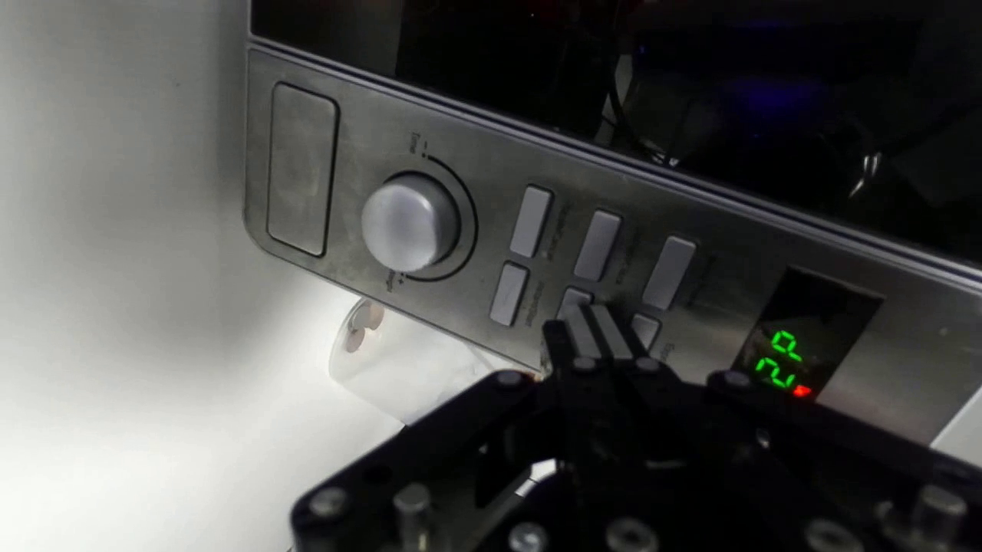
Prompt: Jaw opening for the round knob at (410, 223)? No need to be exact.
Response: 3 cm

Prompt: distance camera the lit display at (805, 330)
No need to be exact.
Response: 16 cm

